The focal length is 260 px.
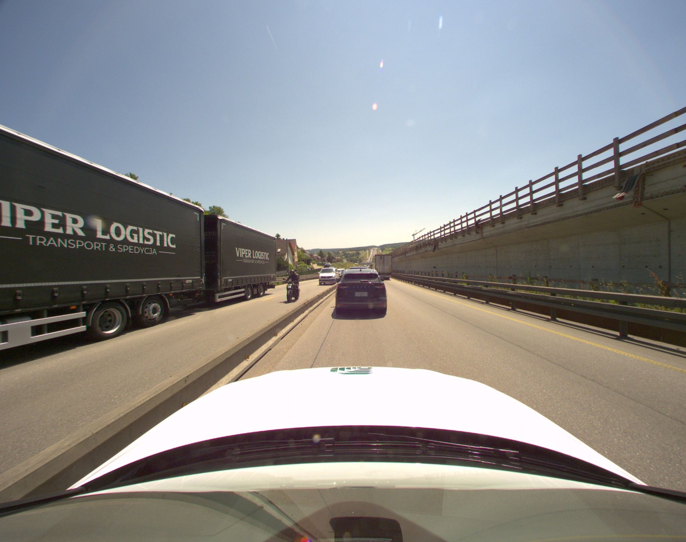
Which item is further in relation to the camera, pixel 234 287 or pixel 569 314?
pixel 234 287

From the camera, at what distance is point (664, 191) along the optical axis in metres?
7.43

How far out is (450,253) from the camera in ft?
90.4

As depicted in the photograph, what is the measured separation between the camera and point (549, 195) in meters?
11.6

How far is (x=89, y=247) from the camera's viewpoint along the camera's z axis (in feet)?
18.6

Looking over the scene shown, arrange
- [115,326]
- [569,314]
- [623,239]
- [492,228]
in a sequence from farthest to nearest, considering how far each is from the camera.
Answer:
[492,228] → [623,239] → [569,314] → [115,326]

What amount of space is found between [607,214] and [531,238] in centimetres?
488

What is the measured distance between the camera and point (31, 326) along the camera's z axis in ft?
15.2

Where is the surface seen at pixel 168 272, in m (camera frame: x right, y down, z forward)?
(-5.64, 0.08, 8.05)

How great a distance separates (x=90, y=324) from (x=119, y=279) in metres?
1.18

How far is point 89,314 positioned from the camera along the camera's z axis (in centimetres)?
563

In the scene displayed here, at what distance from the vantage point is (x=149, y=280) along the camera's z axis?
24.2 feet

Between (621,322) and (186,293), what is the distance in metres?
13.2

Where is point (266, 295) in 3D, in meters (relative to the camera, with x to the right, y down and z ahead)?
(-5.30, 1.70, 16.78)

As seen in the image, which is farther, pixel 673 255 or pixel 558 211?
pixel 558 211

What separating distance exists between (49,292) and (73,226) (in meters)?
1.39

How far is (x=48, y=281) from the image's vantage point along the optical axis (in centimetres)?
481

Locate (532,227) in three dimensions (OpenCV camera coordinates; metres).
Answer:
(9.36, -2.11, 12.98)

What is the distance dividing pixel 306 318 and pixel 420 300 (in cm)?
650

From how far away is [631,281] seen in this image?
9.39 m

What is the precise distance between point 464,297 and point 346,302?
28.4 feet

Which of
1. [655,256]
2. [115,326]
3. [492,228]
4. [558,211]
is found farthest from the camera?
[492,228]

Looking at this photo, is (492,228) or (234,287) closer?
(234,287)
